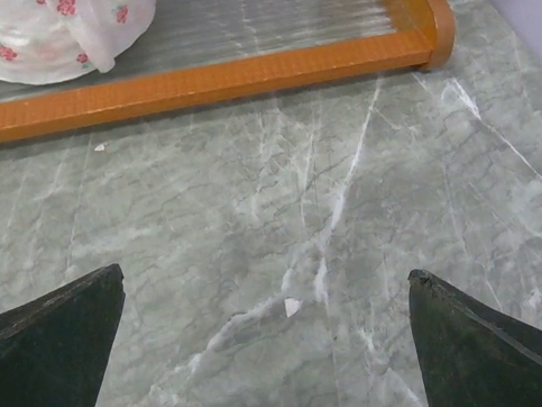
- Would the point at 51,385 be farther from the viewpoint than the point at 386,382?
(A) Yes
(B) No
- (B)
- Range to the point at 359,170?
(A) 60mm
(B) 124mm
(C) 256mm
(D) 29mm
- (C)
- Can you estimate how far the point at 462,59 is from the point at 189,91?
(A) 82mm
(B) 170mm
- (B)
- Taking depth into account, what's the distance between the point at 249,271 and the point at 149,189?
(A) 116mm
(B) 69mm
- (B)
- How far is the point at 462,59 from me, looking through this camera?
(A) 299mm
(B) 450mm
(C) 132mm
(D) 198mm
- (A)
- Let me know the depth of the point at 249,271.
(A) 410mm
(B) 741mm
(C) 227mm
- (C)
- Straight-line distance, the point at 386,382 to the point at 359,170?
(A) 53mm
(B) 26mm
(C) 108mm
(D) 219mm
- (C)
